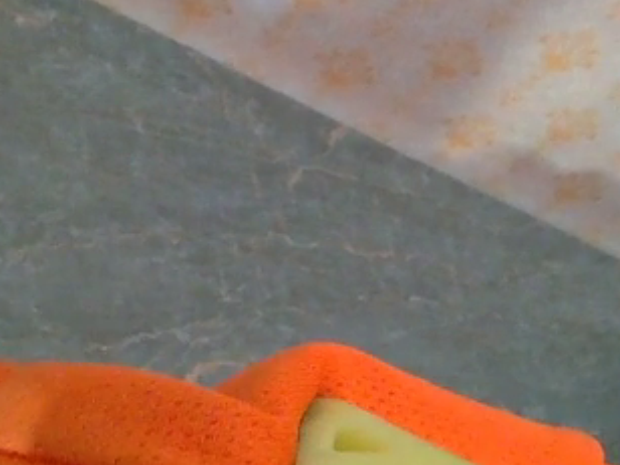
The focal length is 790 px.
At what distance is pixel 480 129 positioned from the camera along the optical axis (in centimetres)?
74.5

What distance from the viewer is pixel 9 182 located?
501 millimetres

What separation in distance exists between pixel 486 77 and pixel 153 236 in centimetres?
33.0

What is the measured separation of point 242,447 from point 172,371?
44.1cm

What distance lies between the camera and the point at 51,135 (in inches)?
21.02

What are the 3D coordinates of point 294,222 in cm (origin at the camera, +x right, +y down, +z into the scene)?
(-1.2, -0.9, 62.6)

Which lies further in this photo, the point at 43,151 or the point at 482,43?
the point at 482,43

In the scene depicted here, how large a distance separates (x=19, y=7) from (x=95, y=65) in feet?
0.233

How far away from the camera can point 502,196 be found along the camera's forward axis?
79.6cm

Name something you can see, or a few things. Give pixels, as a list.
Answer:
- orange cloth (115,445)

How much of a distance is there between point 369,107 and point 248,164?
15.1cm

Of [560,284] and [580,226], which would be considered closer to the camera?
[560,284]

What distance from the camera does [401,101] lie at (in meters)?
0.719

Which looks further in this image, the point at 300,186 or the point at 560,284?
the point at 560,284

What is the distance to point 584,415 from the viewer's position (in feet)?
2.344

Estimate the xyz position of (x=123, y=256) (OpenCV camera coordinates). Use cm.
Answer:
(-12.4, 1.5, 52.5)

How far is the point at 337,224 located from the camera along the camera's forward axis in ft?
2.136

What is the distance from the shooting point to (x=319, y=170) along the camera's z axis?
26.28 inches
